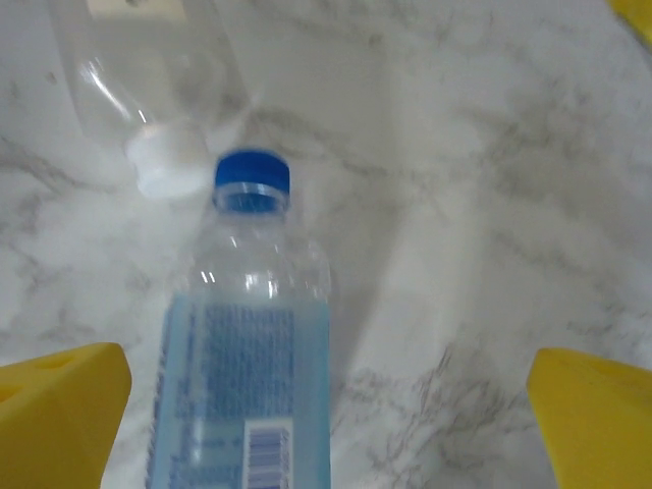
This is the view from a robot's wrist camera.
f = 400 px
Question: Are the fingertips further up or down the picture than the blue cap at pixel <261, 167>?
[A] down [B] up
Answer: A

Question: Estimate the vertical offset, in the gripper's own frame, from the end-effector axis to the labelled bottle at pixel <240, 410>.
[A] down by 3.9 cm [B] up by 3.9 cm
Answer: A

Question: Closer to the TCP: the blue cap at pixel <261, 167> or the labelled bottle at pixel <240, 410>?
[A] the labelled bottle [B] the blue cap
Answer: A

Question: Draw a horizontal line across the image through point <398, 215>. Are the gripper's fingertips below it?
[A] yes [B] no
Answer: A

